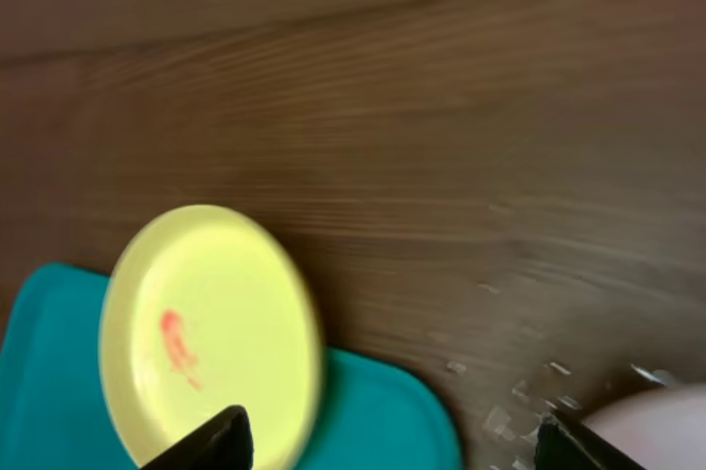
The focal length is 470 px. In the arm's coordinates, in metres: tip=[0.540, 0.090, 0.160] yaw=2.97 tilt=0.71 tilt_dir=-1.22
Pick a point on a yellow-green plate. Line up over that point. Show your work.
Yellow-green plate: at (210, 322)
Spot straight below the gripper: (518, 378)
Offset right in the image ≈ -0.197 m
Offset up in the image ≈ 0.031 m
Image right, in the arm's axes = (cos(yaw), sin(yaw)) = (cos(2.97), sin(2.97)) = (-0.985, 0.171)
Image up, in the arm's axes = (-sin(yaw), cos(yaw)) = (-0.171, -0.985)
Move = offset right * image right + offset up * image up = -0.197 * (-0.985, 0.171) + 0.031 * (-0.171, -0.985) = (0.189, -0.064) m
Goal = tip + move = (0.540, 0.090) + (0.189, -0.064) = (0.729, 0.026) m
Distance to move = sqrt(0.189^2 + (-0.064)^2) = 0.200 m
Lined up already (within 0.02 m)? 0.200 >= 0.02, so no
